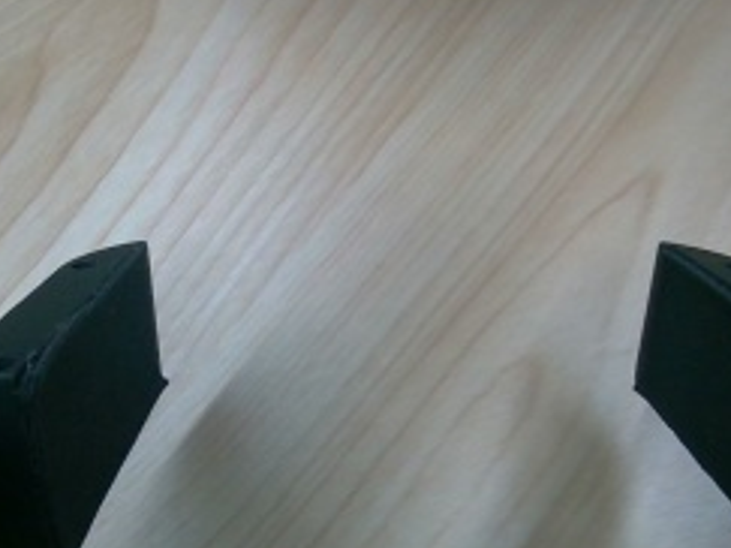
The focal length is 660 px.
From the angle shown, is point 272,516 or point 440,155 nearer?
point 272,516

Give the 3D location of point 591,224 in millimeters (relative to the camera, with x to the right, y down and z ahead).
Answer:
(45, -10, 133)

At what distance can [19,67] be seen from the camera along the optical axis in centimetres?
15.0

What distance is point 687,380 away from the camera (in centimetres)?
8.4

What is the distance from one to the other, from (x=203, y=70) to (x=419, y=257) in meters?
0.07

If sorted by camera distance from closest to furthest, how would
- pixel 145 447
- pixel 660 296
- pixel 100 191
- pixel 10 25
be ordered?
1. pixel 660 296
2. pixel 145 447
3. pixel 100 191
4. pixel 10 25

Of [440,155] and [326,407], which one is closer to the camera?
[326,407]

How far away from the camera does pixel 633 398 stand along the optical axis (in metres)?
0.12

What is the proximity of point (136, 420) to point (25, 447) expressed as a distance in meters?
0.03

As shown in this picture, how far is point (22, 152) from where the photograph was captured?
14.0cm

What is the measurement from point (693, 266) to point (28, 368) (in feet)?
0.26

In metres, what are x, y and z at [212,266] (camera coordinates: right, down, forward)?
(-0.030, -0.001, 0.128)

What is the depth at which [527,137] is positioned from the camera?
142mm

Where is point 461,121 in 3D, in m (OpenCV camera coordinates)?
(0.021, -0.033, 0.144)

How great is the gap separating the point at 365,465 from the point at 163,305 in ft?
0.16

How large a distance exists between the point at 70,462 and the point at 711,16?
16.8cm

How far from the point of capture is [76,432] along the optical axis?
0.07 metres

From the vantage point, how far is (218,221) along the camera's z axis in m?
0.13

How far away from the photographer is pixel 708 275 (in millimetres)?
79

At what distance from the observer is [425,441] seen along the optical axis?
0.11m

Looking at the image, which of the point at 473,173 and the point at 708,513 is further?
the point at 473,173

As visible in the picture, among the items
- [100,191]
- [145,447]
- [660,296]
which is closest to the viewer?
[660,296]

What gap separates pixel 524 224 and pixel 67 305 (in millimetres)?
88
